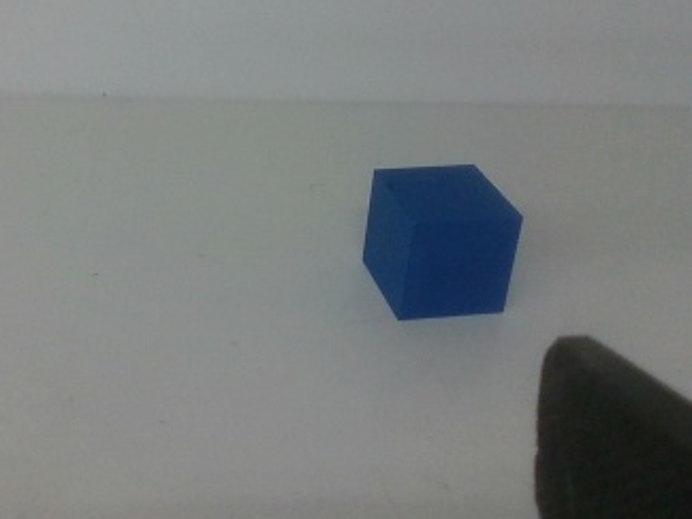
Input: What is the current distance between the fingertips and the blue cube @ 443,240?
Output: around 12.5 in
